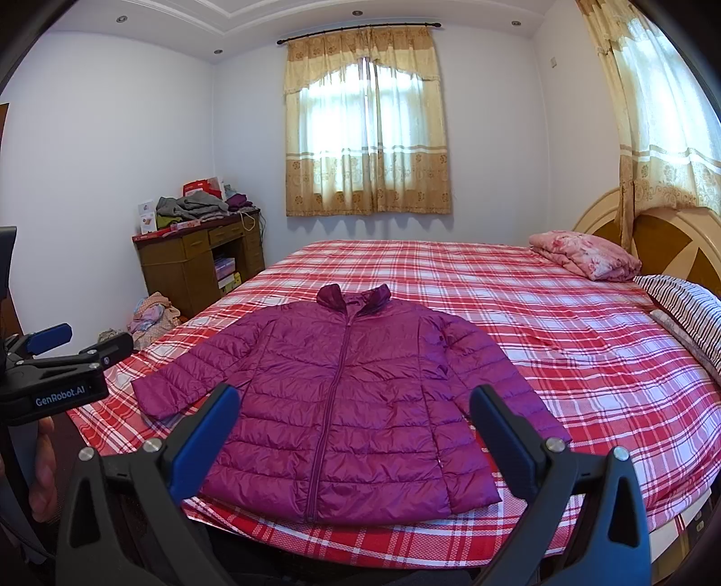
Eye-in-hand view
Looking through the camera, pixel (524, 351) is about 51 cm away.
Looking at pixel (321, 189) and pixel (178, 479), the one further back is pixel (321, 189).
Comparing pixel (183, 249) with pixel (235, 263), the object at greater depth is pixel (235, 263).
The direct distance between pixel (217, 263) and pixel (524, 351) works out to 232 cm.
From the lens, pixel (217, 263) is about 219 cm away.
